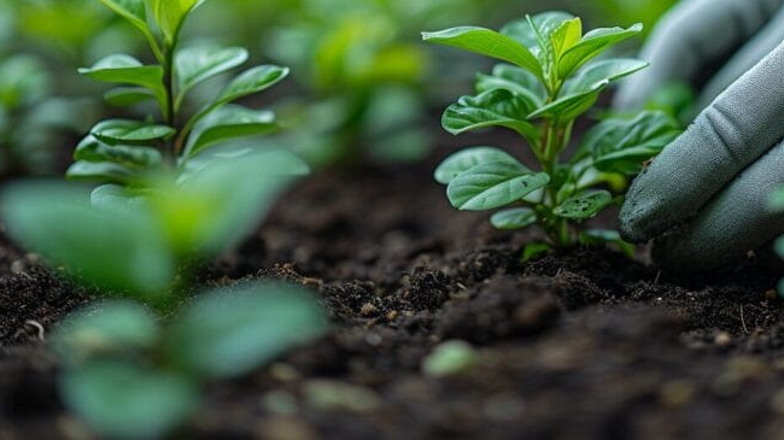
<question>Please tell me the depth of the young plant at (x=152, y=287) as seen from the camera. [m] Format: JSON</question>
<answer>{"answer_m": 0.515}</answer>
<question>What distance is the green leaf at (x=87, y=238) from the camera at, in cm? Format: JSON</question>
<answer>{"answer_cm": 50.3}</answer>
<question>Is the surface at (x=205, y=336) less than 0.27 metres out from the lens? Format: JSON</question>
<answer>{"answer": false}</answer>
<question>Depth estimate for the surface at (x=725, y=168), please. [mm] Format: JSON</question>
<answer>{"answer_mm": 702}</answer>
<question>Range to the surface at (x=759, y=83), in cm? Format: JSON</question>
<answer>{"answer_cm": 70.2}</answer>
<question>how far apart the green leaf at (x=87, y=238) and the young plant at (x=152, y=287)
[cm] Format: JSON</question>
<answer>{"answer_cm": 3.0}</answer>
